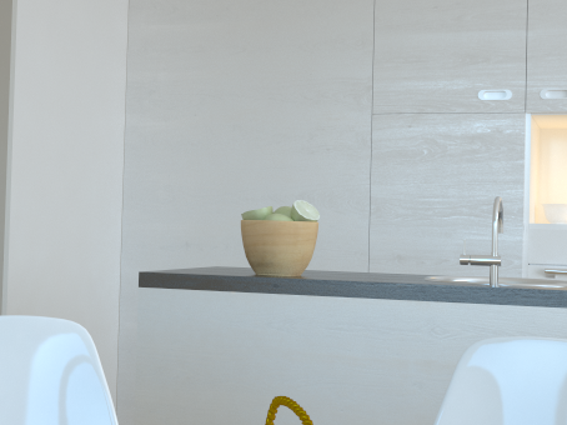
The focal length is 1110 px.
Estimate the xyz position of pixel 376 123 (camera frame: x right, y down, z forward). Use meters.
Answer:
(0.38, -0.36, 4.52)

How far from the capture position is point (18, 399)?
195 cm

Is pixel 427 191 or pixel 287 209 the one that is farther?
pixel 427 191

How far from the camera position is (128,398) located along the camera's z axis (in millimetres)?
4792

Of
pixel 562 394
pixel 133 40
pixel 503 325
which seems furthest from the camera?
pixel 133 40

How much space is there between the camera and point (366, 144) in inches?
178

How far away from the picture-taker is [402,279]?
2.88 metres

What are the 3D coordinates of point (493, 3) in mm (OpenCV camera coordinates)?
(825, -824, 4395)

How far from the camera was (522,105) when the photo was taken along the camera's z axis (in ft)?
14.3

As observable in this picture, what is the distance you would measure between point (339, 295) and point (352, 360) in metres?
0.16

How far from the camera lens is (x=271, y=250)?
2.83m

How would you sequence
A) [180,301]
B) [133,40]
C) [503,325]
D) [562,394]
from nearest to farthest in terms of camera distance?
[562,394] < [503,325] < [180,301] < [133,40]

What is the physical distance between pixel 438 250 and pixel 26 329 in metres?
2.69

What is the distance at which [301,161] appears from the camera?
15.1 ft

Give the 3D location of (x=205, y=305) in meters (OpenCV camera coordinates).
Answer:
(-0.20, 0.24, 2.79)

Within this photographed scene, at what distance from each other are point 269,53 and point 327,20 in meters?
0.28

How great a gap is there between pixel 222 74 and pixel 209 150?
33 cm

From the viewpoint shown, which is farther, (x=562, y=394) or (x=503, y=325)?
(x=503, y=325)

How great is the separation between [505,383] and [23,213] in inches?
98.0

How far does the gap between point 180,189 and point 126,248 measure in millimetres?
358

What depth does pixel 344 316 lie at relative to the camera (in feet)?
8.84

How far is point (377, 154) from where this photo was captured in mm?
4513

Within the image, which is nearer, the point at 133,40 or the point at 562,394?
the point at 562,394
